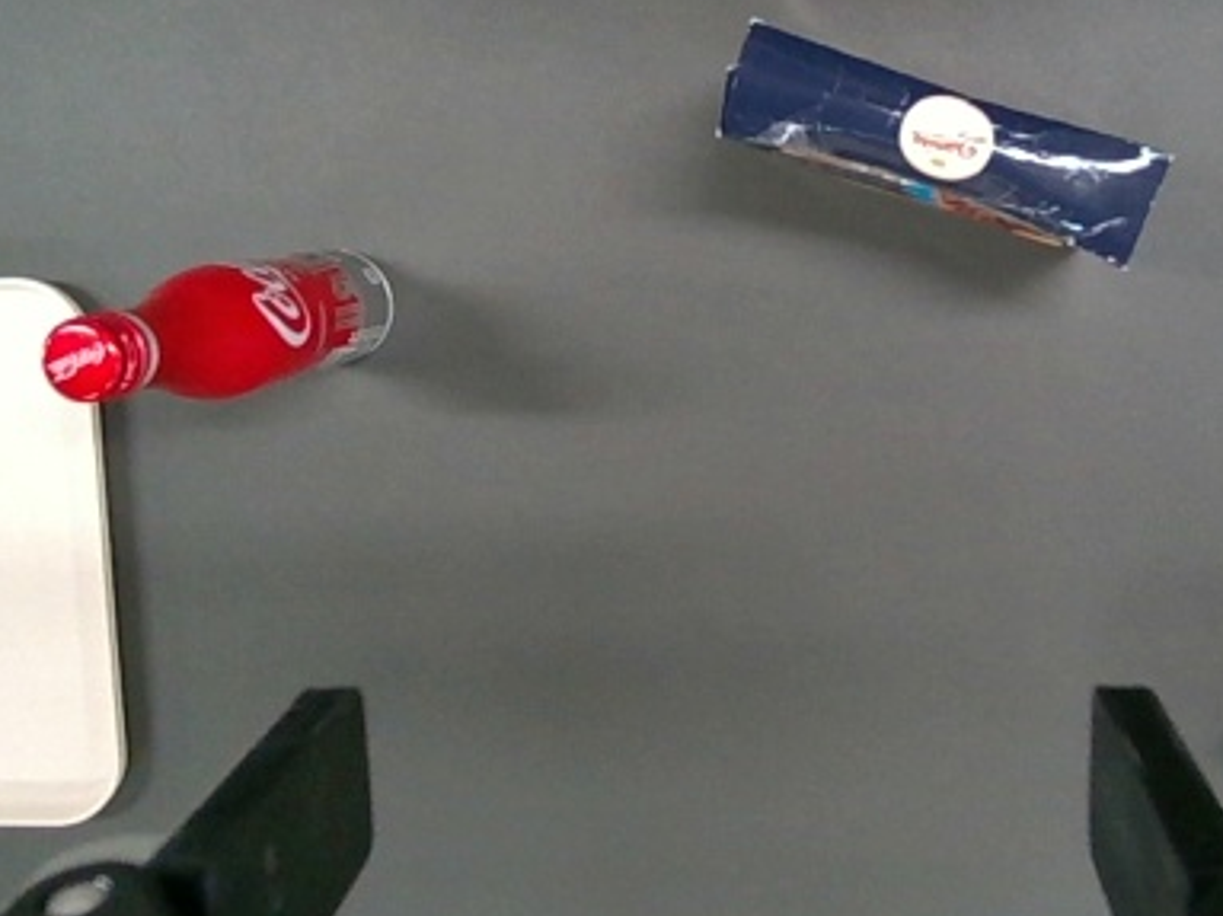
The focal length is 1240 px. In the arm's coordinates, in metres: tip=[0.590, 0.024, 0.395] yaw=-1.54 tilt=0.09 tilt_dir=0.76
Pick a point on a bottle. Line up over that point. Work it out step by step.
Bottle: at (221, 333)
Spot straight below the gripper: (833, 349)
Offset right in the picture: about -0.217 m
Offset up in the picture: about 0.024 m
Picture right, in the arm's axes = (cos(yaw), sin(yaw)) = (cos(-1.54), sin(-1.54)) = (0.031, -1.000)
Picture up, in the arm's axes = (-sin(yaw), cos(yaw)) = (1.000, 0.031)
Move = offset right * picture right + offset up * picture up = -0.217 * (0.031, -1.000) + 0.024 * (1.000, 0.031) = (0.017, 0.218) m
New position = tip + move = (0.590, 0.024) + (0.017, 0.218) = (0.607, 0.242) m
Length of the move = sqrt(0.017^2 + 0.218^2) = 0.219 m
Lined up before moving (within 0.02 m)? 0.219 >= 0.02, so no
